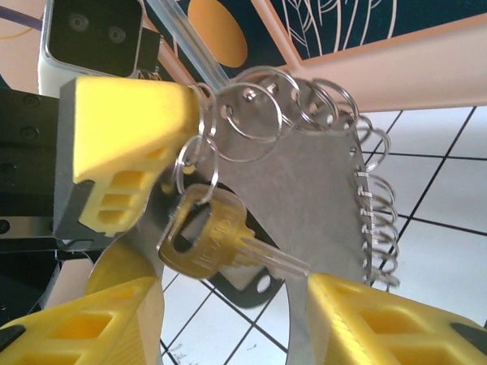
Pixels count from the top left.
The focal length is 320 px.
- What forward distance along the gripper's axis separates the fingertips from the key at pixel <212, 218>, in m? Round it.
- 0.01 metres
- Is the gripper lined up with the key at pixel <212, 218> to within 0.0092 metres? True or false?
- False
